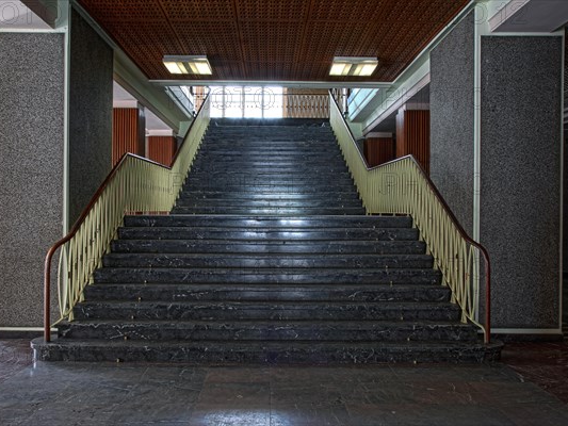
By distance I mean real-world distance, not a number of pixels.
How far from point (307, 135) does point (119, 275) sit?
7.10 m

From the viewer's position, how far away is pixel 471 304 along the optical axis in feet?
17.1

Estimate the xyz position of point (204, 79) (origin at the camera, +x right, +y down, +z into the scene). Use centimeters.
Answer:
(-135, -226, 835)

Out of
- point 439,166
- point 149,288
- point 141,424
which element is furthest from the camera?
point 439,166

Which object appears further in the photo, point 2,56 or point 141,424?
point 2,56

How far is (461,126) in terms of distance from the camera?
5.63 metres

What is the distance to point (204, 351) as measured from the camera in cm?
441

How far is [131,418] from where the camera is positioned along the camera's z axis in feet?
10.5

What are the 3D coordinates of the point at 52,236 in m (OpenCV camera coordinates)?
(-2.43, 0.25, 5.16)

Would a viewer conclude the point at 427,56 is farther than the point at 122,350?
Yes

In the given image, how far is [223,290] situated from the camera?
5155mm

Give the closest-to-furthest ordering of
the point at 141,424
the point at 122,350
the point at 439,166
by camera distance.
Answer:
1. the point at 141,424
2. the point at 122,350
3. the point at 439,166

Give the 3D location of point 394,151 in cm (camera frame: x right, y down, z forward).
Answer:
(285, -158, 1283)

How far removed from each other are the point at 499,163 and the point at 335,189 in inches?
151

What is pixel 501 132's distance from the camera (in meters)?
5.31

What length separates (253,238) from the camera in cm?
616

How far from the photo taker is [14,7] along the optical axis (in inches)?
181

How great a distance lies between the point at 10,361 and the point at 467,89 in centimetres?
532

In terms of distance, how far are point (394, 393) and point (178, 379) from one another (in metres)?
1.68

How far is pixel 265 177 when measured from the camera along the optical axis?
9338 mm

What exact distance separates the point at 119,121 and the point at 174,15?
3855 millimetres

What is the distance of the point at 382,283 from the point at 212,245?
6.67ft

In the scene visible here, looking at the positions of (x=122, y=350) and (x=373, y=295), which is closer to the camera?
(x=122, y=350)
